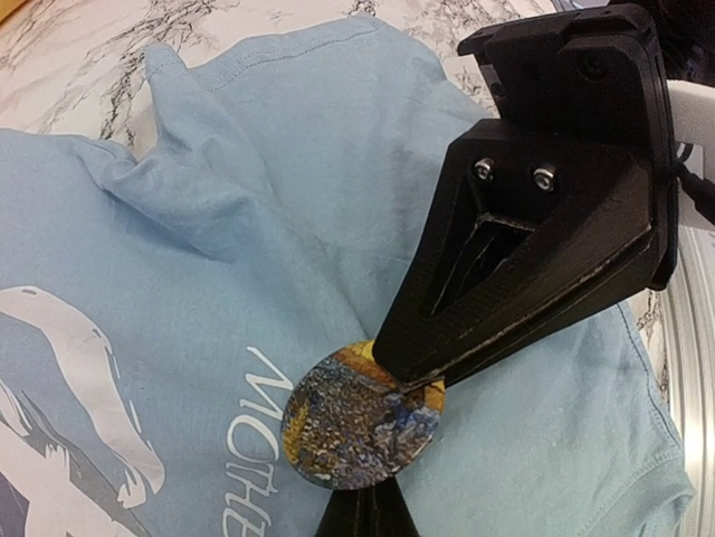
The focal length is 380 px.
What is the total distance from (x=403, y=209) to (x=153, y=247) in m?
0.104

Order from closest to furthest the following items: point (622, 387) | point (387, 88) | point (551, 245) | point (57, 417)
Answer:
point (551, 245) → point (57, 417) → point (622, 387) → point (387, 88)

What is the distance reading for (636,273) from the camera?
3.36 inches

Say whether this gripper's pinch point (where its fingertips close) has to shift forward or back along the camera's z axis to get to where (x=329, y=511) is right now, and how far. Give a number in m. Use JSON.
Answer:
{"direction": "back", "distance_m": 0.027}

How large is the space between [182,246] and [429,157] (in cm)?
11.9

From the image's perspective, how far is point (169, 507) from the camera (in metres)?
0.096

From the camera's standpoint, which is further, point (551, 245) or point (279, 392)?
point (279, 392)

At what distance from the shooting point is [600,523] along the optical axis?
11.9 cm

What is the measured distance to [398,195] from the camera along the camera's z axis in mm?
161

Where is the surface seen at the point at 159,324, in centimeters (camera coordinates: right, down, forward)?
(-7.3, 1.7, 11.9)

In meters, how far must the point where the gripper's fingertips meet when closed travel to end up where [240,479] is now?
0.044

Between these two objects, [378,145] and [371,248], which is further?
[378,145]

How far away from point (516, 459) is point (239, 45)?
0.255 metres

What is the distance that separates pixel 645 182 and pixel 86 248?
0.186 m

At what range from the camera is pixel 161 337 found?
11.8 cm

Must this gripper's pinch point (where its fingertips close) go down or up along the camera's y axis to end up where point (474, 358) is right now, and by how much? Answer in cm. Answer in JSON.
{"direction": "up", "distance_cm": 3.3}

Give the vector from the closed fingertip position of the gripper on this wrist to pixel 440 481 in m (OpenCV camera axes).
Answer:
(0.026, 0.019, 0.025)

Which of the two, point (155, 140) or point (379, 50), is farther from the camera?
point (379, 50)

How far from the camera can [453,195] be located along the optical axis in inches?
4.10

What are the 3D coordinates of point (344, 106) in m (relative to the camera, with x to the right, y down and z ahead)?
(-0.010, -0.086, 0.178)

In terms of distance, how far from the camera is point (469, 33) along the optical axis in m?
0.244

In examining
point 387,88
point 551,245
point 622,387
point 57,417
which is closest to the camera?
point 551,245

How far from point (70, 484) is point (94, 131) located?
16.1 cm

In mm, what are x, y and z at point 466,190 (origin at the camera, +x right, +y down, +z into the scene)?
(30, -25, 106)

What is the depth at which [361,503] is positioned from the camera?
6.9cm

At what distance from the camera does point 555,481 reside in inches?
4.91
